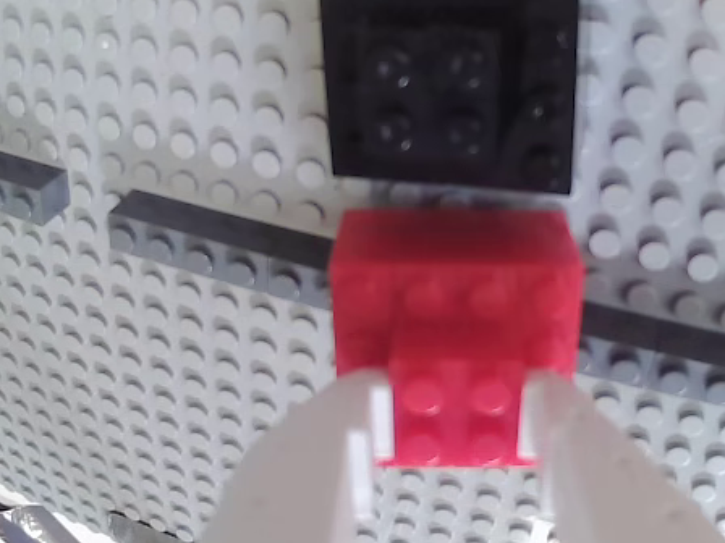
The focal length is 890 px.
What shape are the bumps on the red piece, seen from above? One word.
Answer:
Round
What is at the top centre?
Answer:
It is a black block made of studded toy bricks.
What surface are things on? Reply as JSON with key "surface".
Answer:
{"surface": "light grey studded baseplate"}
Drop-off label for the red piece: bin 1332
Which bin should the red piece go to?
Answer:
The red piece should go to bin 1332.
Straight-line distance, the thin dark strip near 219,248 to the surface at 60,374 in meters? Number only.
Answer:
0.075
